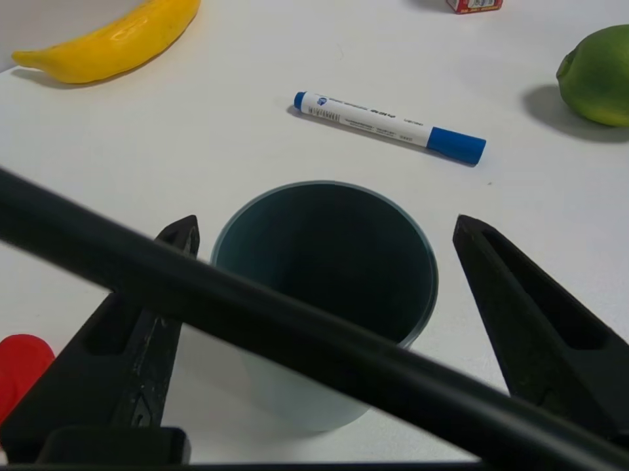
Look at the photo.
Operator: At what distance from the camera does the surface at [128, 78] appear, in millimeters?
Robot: The camera is separated from the surface at [128, 78] by 361 mm.
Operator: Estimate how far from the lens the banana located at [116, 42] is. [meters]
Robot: Measured from the camera, the banana located at [116, 42] is 0.342 m away.
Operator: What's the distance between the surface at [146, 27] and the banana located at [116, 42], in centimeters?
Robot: Going straight from the surface at [146, 27] to the banana located at [116, 42] covers 3.0 cm.
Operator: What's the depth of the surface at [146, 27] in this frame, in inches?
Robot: From where the picture was taken, the surface at [146, 27] is about 14.0 in away.
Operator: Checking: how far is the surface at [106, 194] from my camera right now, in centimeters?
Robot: In camera coordinates, the surface at [106, 194] has a depth of 28.4 cm.
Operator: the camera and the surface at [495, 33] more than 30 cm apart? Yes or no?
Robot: Yes
